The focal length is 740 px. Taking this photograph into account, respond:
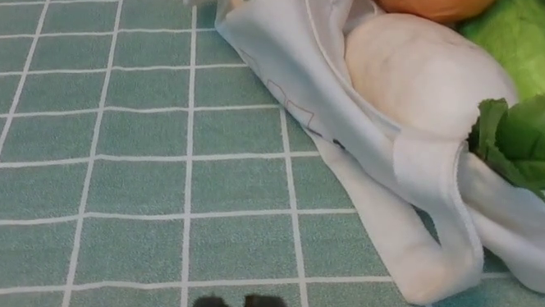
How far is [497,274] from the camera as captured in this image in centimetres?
30.0

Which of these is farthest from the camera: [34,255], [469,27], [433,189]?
[469,27]

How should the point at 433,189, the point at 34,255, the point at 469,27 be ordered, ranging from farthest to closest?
the point at 469,27 → the point at 34,255 → the point at 433,189

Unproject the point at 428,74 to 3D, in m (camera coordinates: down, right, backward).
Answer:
(-0.032, 0.063, -0.306)

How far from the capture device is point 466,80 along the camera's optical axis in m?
0.300

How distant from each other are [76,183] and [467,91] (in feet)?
0.569

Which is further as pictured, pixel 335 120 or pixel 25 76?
pixel 25 76

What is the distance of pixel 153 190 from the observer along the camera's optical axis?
1.086 feet

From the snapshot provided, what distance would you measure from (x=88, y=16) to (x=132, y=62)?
0.059 metres

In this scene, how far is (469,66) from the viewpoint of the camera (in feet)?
0.998

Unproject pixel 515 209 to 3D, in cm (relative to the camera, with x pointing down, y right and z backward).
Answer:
(2.0, 8.6, -27.1)

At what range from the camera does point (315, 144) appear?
1.165 ft

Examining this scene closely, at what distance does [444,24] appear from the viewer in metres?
0.363

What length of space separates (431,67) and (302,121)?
0.074 meters

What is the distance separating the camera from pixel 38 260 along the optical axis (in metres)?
0.299

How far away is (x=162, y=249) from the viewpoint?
0.305m

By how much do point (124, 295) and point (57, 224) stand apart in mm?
51

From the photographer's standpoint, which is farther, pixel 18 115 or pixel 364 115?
pixel 18 115

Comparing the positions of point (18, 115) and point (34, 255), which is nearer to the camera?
point (34, 255)

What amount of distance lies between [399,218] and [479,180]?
0.053m

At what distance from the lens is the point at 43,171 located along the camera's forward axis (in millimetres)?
338

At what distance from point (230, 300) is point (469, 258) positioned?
91 millimetres

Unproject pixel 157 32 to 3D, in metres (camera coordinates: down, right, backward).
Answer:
(-0.071, -0.067, -0.431)
